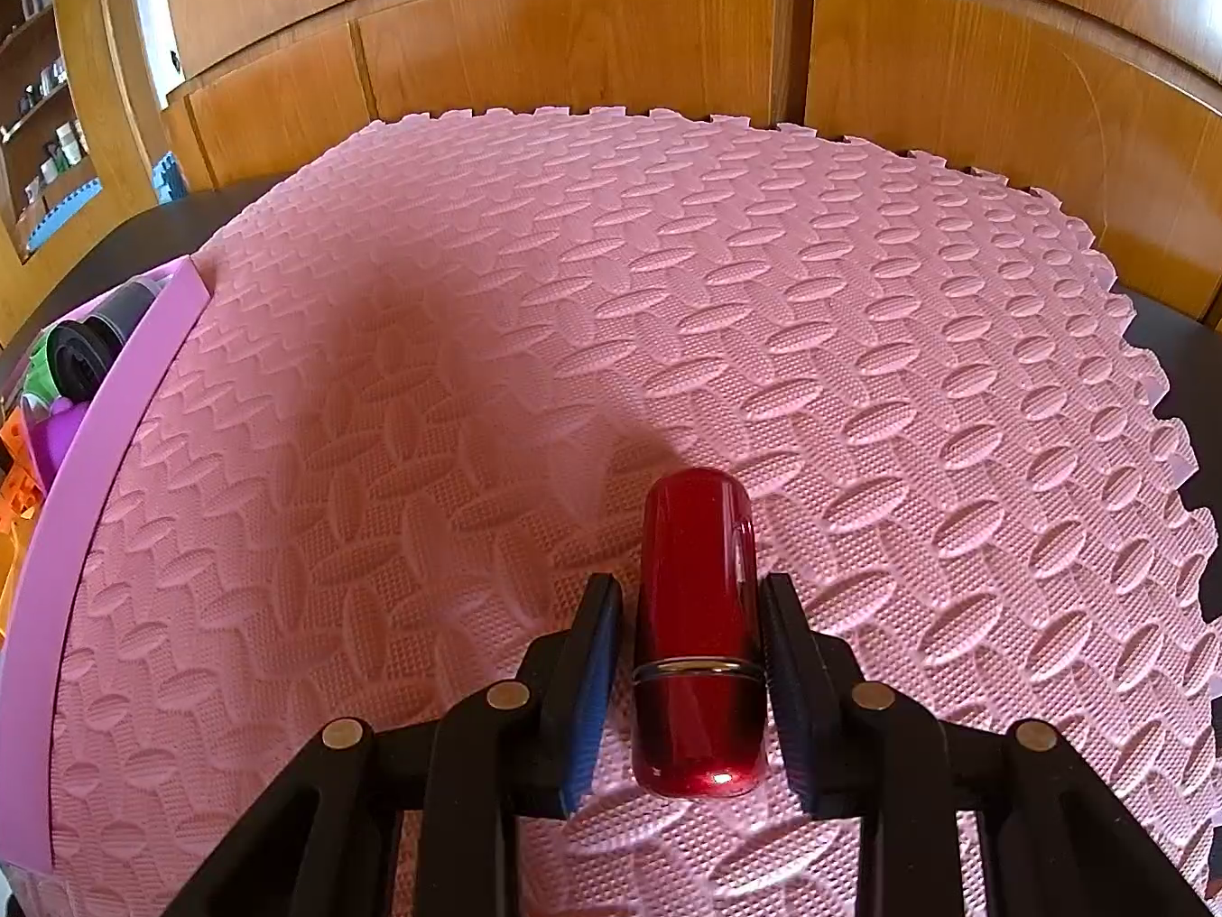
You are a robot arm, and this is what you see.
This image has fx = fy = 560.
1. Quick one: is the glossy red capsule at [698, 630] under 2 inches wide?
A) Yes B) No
A
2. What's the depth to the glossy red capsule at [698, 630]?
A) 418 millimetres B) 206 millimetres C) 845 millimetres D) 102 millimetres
D
